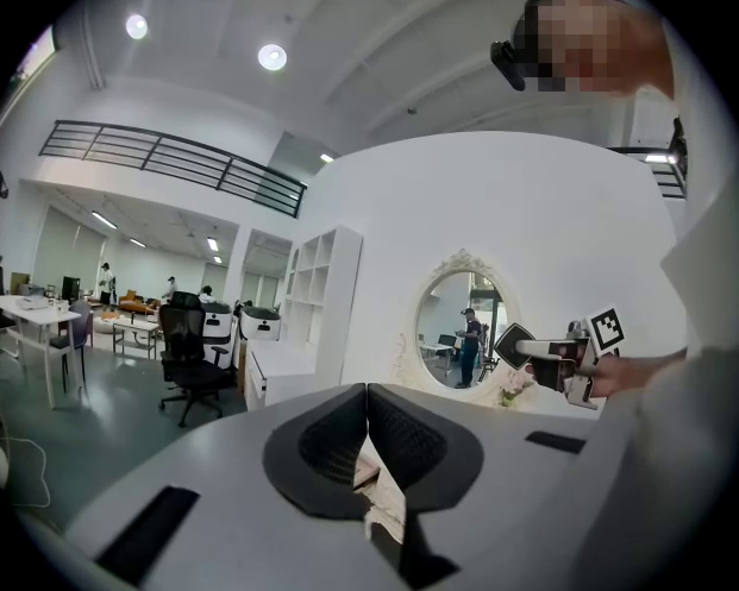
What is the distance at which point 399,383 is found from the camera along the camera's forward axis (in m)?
0.95

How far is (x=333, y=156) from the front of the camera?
12.624 feet

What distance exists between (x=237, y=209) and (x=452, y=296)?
3470 mm

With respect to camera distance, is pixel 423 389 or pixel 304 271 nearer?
pixel 423 389

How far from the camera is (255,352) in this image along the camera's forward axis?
4.621 ft

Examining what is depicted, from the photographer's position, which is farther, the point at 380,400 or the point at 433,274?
the point at 433,274

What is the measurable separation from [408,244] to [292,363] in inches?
49.91

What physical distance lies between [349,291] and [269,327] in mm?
1516

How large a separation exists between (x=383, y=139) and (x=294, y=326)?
4.53 meters

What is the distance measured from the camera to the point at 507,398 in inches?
20.02

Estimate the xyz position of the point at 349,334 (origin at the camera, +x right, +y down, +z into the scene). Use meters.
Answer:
(-0.162, 0.317, 1.422)

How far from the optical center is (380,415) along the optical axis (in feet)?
0.31

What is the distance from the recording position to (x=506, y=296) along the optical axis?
654 millimetres

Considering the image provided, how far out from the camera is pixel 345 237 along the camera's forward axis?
1.40 meters

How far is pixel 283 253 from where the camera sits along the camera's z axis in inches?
164.54

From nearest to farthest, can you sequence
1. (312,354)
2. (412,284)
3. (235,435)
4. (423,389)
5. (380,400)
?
1. (235,435)
2. (380,400)
3. (423,389)
4. (412,284)
5. (312,354)

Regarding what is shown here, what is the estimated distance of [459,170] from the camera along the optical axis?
0.91 metres

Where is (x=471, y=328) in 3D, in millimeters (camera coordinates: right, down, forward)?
(479, 156, 772)

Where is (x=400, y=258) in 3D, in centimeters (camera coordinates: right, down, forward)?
(20.1, -24.0, 114.7)

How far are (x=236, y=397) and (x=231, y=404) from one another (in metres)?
0.18

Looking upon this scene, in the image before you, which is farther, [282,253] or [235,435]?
[282,253]

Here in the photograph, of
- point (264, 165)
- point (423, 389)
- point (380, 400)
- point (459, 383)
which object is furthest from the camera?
point (264, 165)

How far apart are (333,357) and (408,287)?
31.19 inches
